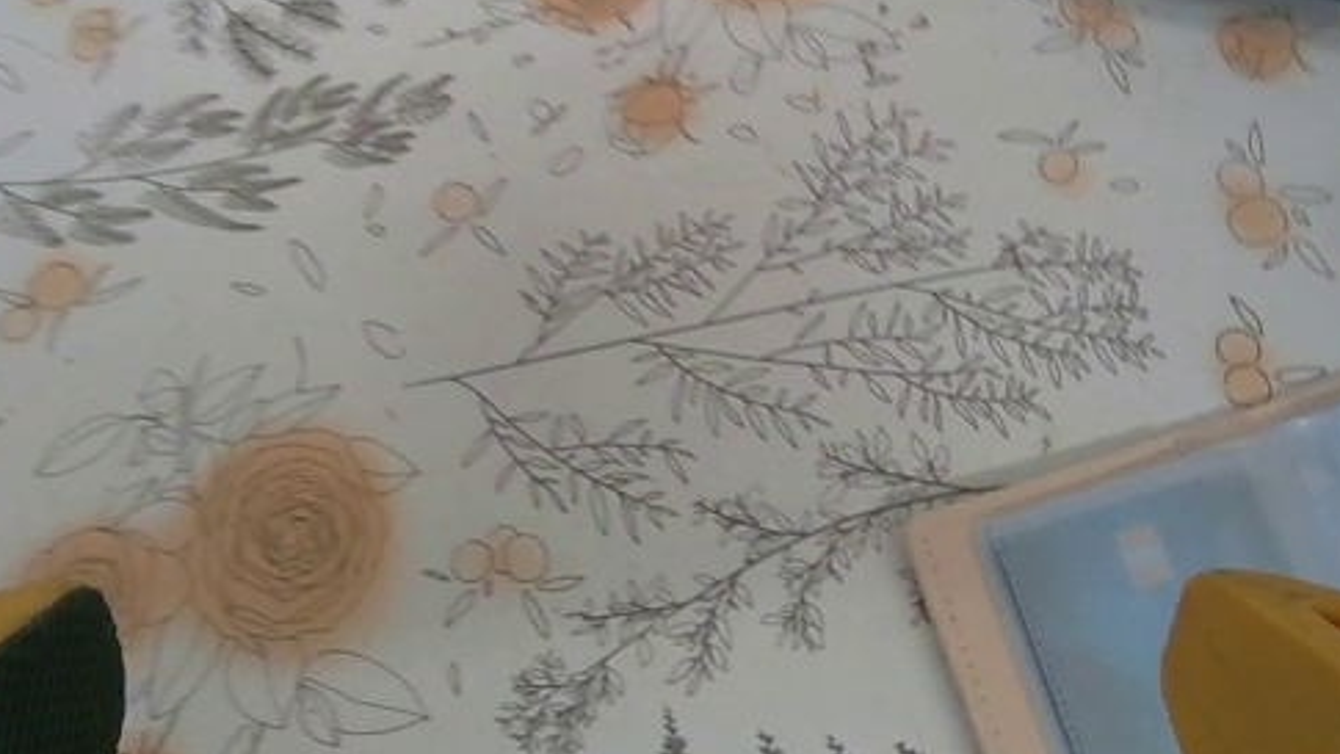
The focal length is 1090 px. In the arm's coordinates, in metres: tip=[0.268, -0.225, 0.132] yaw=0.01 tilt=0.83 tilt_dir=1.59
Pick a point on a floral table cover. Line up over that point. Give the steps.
Floral table cover: pixel (451, 128)
Going straight down, the gripper lands at: (649, 654)
Offset right in the picture ~ -0.042 m
Offset up in the picture ~ 0.112 m
Picture right, in the arm's axes = (cos(yaw), sin(yaw)) = (cos(0.01), sin(0.01)) = (1.000, 0.010)
Picture up, in the arm's axes = (-sin(yaw), cos(yaw)) = (-0.010, 1.000)
Move = offset right * picture right + offset up * picture up = -0.042 * (1.000, 0.010) + 0.112 * (-0.010, 1.000) = (-0.043, 0.112) m
Target = tip + move = (0.268, -0.225) + (-0.043, 0.112) = (0.225, -0.113) m
Distance to move = sqrt((-0.043)**2 + 0.112**2) = 0.120 m
Already lined up (within 0.02 m)? 0.120 >= 0.02, so no
